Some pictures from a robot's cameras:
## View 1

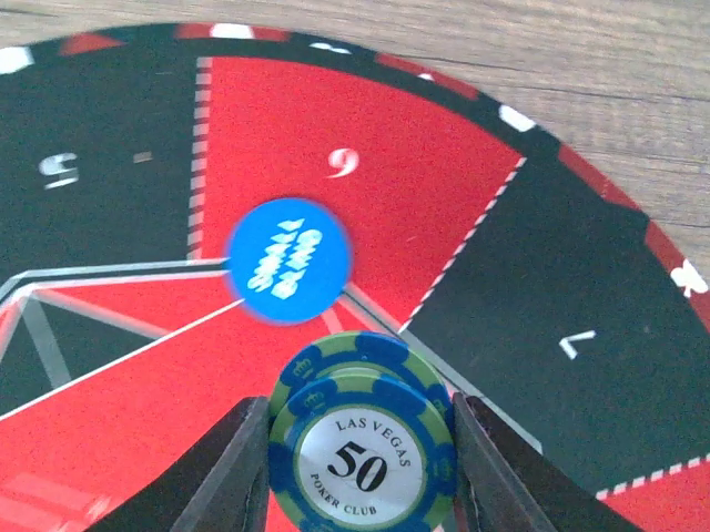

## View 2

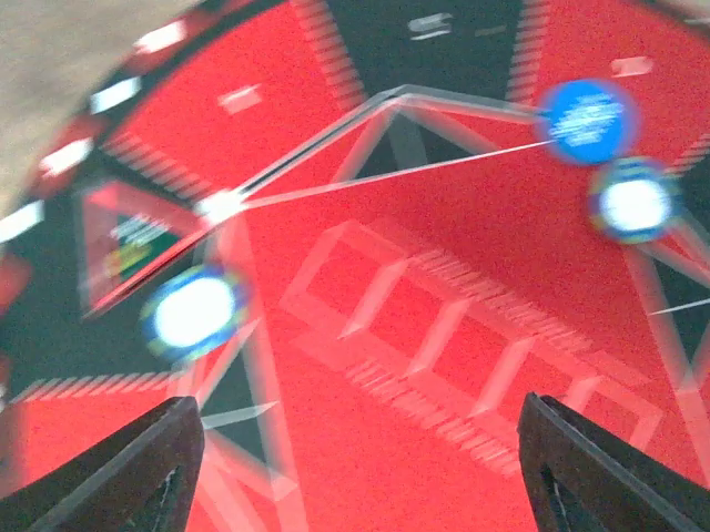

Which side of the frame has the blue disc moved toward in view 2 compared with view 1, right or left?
Right
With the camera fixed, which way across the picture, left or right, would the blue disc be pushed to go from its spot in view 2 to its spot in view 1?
Left
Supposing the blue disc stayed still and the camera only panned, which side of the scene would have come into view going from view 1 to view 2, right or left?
Left
